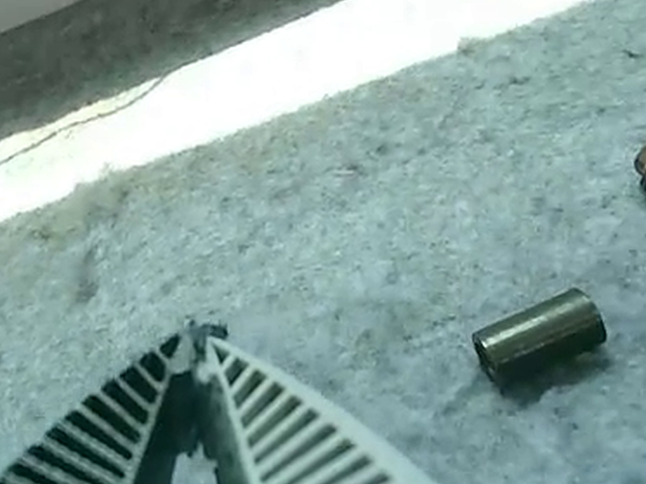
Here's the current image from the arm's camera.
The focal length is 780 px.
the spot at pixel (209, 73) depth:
384 millimetres
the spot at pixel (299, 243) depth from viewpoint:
302 millimetres
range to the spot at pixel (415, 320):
270 millimetres
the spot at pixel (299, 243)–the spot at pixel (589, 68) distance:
132 millimetres
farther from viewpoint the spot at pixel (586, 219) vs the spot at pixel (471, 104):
The spot at pixel (471, 104)
